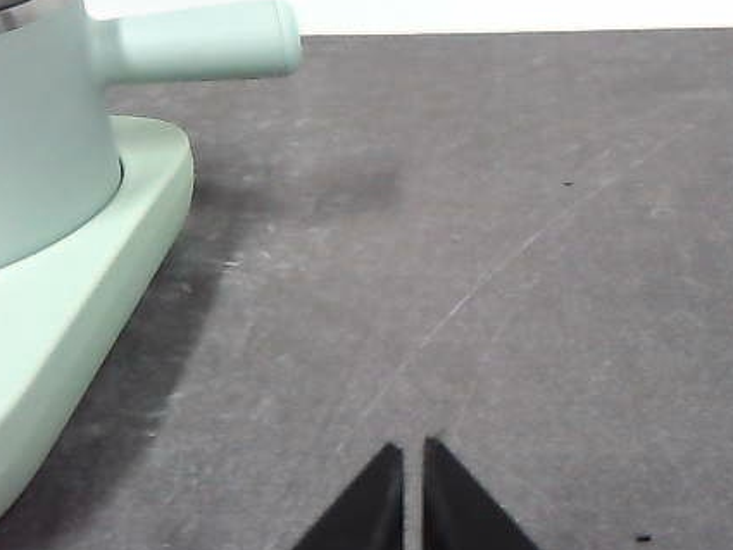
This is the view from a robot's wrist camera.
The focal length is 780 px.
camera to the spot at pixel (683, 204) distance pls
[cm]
roughly 41.8cm
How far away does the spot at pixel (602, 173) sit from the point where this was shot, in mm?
roughly 454mm
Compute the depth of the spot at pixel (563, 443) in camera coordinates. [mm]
roughly 279mm
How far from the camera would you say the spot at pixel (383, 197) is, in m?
roughly 0.443m
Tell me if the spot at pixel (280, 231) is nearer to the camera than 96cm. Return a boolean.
true
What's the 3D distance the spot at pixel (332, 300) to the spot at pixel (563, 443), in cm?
roughly 13.0cm
